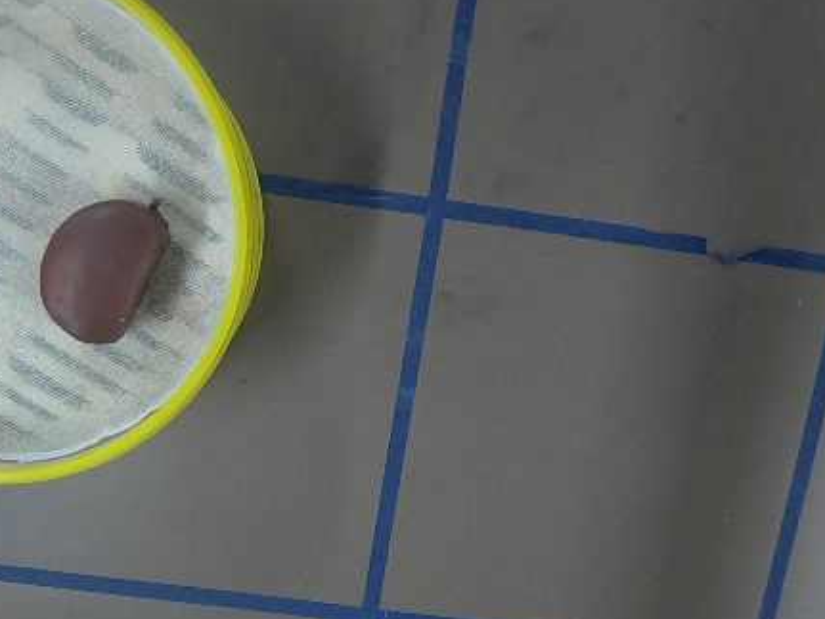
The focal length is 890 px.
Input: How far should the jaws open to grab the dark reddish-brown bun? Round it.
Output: 0.05 metres.
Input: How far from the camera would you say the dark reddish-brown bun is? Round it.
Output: 0.38 metres.
